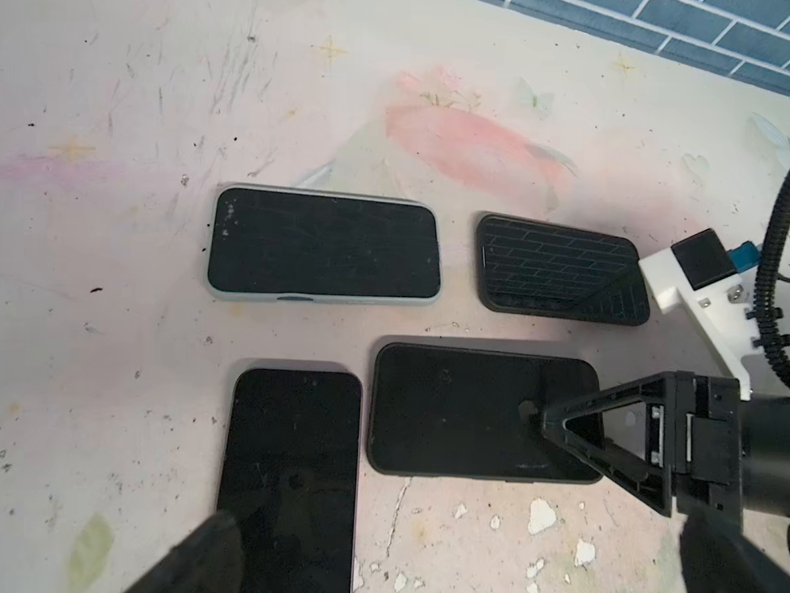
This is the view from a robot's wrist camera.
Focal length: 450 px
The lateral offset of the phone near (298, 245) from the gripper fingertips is 4 inches left.
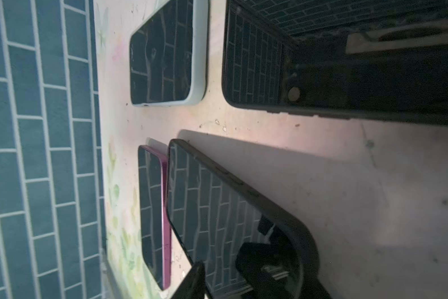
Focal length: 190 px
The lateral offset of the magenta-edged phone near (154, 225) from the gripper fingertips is 4 inches left.
